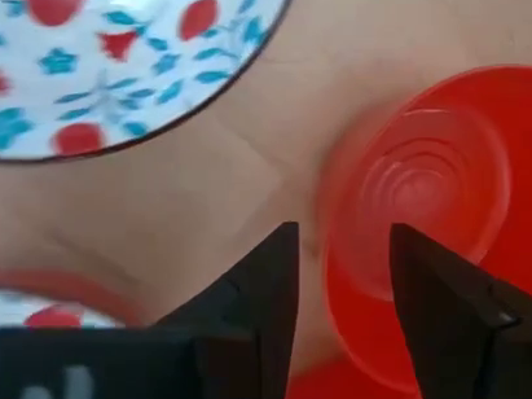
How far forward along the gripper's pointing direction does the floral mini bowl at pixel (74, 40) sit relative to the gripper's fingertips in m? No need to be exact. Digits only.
0.03

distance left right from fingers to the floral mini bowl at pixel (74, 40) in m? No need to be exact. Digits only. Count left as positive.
0.08

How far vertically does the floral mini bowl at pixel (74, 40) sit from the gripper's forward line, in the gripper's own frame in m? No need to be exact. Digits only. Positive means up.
0.05

